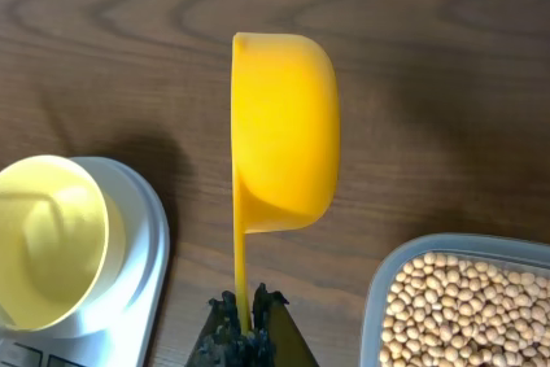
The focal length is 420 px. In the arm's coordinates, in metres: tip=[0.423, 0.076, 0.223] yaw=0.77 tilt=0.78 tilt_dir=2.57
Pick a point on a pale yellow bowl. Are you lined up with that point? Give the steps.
Pale yellow bowl: at (42, 239)
Going straight down, the gripper lands at: (305, 329)
Error right in the picture ≈ -0.200 m
Error up in the picture ≈ 0.065 m
Picture right, in the arm's axes = (cos(yaw), sin(yaw)) = (cos(0.77), sin(0.77)) = (0.718, 0.696)
Picture up, in the arm's axes = (-sin(yaw), cos(yaw)) = (-0.696, 0.718)
Move = error right * picture right + error up * picture up = -0.200 * (0.718, 0.696) + 0.065 * (-0.696, 0.718) = (-0.189, -0.093) m
New position = tip + move = (0.423, 0.076) + (-0.189, -0.093) = (0.234, -0.017) m
Distance to move = sqrt((-0.189)^2 + (-0.093)^2) = 0.211 m
Lined up (within 0.02 m)? 0.211 >= 0.02, so no
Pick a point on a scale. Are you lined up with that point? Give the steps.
Scale: at (88, 352)
Going straight down, the gripper lands at: (305, 329)
Error right in the picture ≈ -0.162 m
Error up in the picture ≈ -0.019 m
Picture right, in the arm's axes = (cos(yaw), sin(yaw)) = (cos(0.77), sin(0.77)) = (0.718, 0.696)
Picture up, in the arm's axes = (-sin(yaw), cos(yaw)) = (-0.696, 0.718)
Move = error right * picture right + error up * picture up = -0.162 * (0.718, 0.696) + (-0.019) * (-0.696, 0.718) = (-0.103, -0.126) m
New position = tip + move = (0.423, 0.076) + (-0.103, -0.126) = (0.320, -0.050) m
Distance to move = sqrt((-0.103)^2 + (-0.126)^2) = 0.163 m
Lined up (within 0.02 m)? 0.163 >= 0.02, so no
